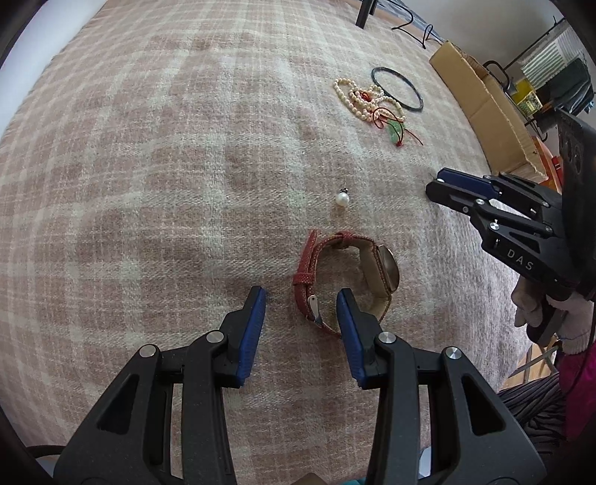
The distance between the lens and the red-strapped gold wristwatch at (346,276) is 13.3 cm.
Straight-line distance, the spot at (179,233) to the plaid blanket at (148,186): 3.6 cm.
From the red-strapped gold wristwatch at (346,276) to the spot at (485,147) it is 29.0 cm.
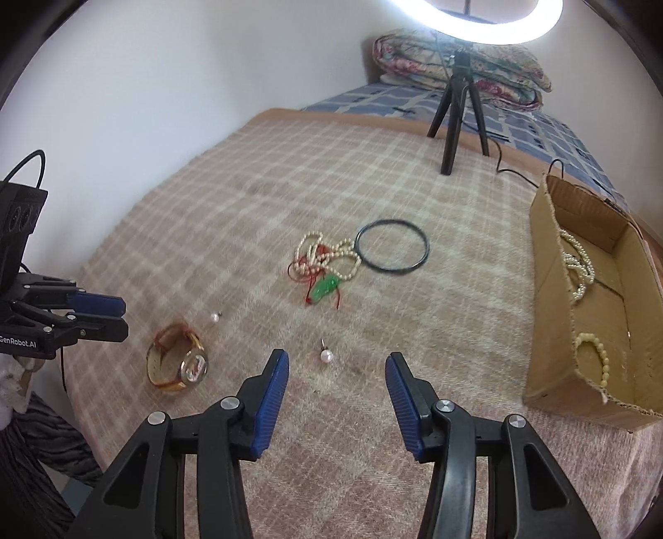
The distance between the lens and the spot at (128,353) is 19.5 cm.
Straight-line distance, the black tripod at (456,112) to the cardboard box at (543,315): 29.5 cm.
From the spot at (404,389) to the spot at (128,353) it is 26.5 cm.
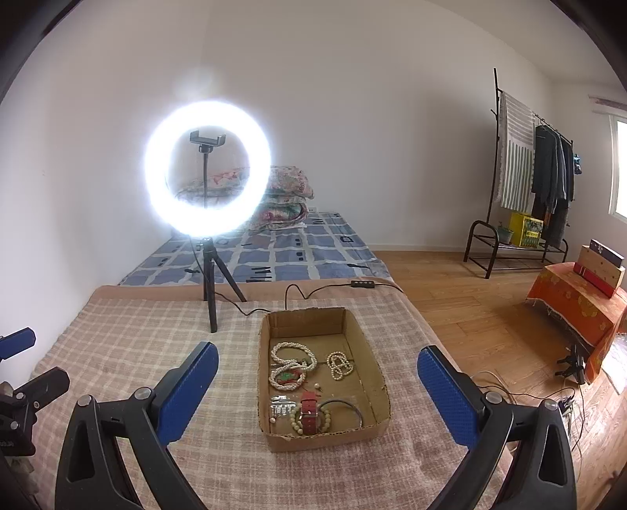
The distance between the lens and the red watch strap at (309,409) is 26.8 cm.
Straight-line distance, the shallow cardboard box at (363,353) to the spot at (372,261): 55.0 cm.
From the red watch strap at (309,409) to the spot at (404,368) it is 21.8 cm.
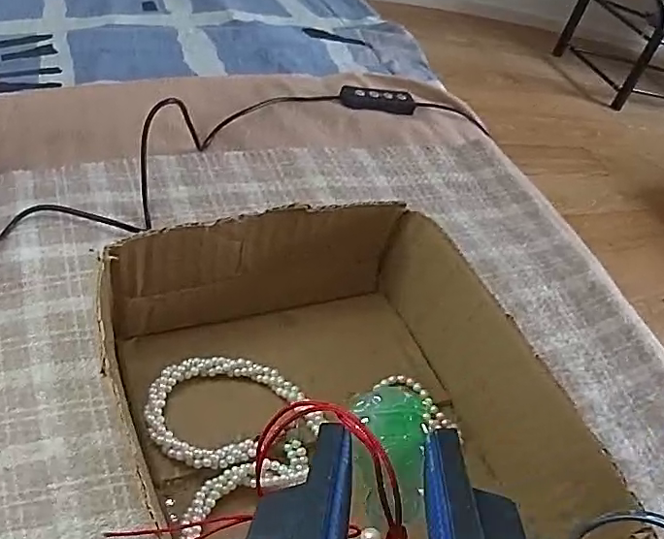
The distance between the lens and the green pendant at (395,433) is 11.9 cm.
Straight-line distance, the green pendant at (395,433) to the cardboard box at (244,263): 18.3 cm.
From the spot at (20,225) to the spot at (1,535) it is 18.3 cm.
